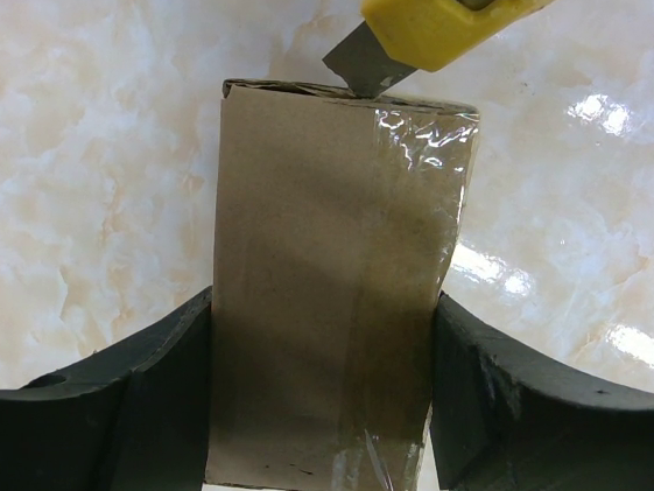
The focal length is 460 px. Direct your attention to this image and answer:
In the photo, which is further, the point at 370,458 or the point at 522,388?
the point at 370,458

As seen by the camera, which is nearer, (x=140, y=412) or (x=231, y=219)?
(x=140, y=412)

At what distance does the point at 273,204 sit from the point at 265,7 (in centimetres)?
12.8

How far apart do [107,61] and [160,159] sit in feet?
0.161

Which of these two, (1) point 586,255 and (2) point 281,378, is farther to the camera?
(1) point 586,255

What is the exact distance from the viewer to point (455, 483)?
4.11 inches

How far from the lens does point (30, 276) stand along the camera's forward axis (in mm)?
225

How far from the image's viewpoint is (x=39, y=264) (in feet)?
0.733

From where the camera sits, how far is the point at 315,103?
10.5 centimetres

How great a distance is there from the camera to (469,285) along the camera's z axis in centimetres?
22.2

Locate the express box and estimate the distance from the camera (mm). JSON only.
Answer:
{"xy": [335, 283], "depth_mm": 114}

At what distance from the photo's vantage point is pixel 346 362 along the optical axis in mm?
119

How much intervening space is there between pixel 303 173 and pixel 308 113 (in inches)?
0.54

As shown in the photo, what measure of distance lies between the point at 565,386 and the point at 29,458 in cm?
7.5

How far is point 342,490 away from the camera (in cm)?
12.9

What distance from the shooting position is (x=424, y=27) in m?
0.078

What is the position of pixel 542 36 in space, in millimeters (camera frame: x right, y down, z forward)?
(94, -91, 197)

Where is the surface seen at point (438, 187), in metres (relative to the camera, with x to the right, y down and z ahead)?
(0.027, -0.014, 0.109)
